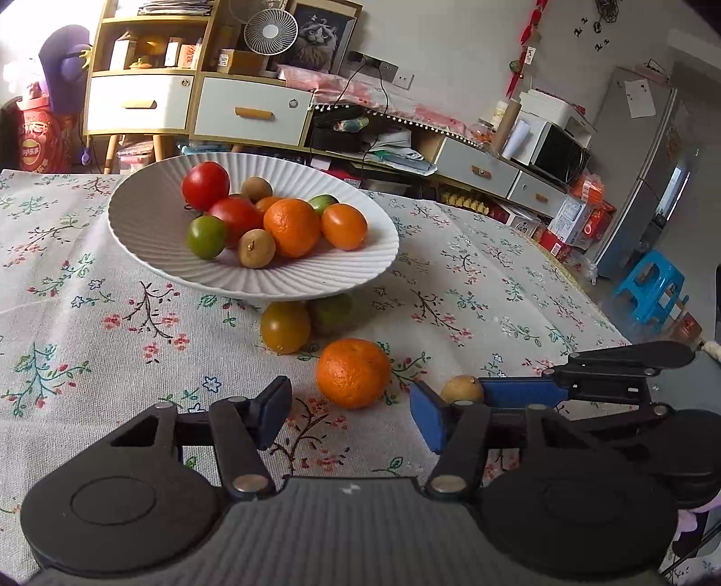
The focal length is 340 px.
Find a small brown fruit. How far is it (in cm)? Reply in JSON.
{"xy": [256, 247], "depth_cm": 20.2}
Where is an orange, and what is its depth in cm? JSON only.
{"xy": [354, 369], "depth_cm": 15.2}
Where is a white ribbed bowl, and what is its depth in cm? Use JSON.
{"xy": [148, 218], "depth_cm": 19.2}
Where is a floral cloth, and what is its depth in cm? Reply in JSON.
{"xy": [98, 338], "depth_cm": 14.3}
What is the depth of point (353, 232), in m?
0.222
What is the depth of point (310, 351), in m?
0.187
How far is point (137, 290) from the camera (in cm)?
17.6
